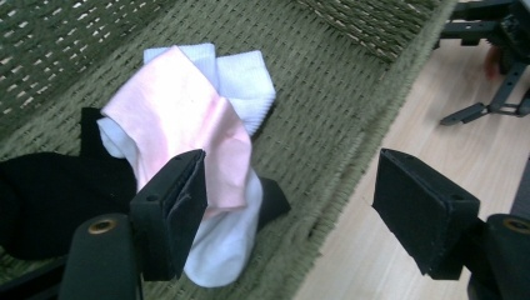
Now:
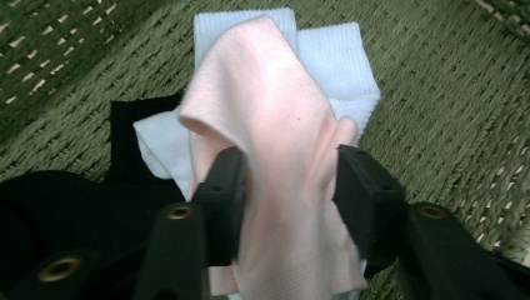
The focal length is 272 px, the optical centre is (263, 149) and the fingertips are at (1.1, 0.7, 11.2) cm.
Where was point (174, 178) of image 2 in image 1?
[126, 155]
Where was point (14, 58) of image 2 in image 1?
[13, 80]
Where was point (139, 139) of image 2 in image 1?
[101, 131]
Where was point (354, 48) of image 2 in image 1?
[258, 67]
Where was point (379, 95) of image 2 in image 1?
[274, 96]
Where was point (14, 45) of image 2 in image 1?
[14, 71]
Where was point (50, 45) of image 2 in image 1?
[39, 72]
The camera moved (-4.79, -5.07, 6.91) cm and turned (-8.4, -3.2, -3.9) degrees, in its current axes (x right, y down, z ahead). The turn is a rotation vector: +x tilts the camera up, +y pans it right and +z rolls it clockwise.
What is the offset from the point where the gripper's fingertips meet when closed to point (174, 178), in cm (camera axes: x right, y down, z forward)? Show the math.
Same point in image 1: (126, 155)
Lens distortion: small
With the camera's turn undone = (126, 155) rotated by (8.4, 3.2, 3.9) degrees = (145, 107)
Parallax in y = 107 - 178 = -71 px
Pixels from centre = 107 - 149 = -42 px
Depth = (focal length * move down - pixels from centre * move ahead) / parallax = (272 * (-5.07) - (-42) * 6.91) / (-71) = (-1379.04 - (-290.22)) / (-71) = -1088.82 / (-71) = 15.3 cm
Right of the camera = (x - centre x) * depth / focal length = (174 - 263) * 15.3 / 272 = -5.0 cm
Down from the camera = (y - centre y) * depth / focal length = (178 - 149) * 15.3 / 272 = 1.6 cm
From the fingertips = (right, down, depth) - fingertips = (-5.0, 1.6, 15.3) - (1.1, 0.7, 11.2) = (-6.1, 0.9, 4.1) cm
Between the fingers? no
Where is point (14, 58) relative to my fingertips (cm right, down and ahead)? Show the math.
Same point in image 1: (13, 80)
Lens distortion: small
With the camera's turn undone = (13, 80) rotated by (8.4, 3.2, 3.9) degrees = (34, 23)
Parallax in y = 23 - 58 = -35 px
Pixels from centre = 23 - 149 = -126 px
Depth = (focal length * move down - pixels from centre * move ahead) / parallax = (272 * (-5.07) - (-126) * 6.91) / (-35) = (-1379.04 - (-870.66)) / (-35) = -508.38 / (-35) = 14.5 cm
Right of the camera = (x - centre x) * depth / focal length = (14 - 263) * 14.5 / 272 = -13.3 cm
Down from the camera = (y - centre y) * depth / focal length = (58 - 149) * 14.5 / 272 = -4.9 cm
From the fingertips = (right, down, depth) - fingertips = (-13.3, -4.9, 14.5) - (1.1, 0.7, 11.2) = (-14.4, -5.6, 3.3) cm
Between the fingers? no
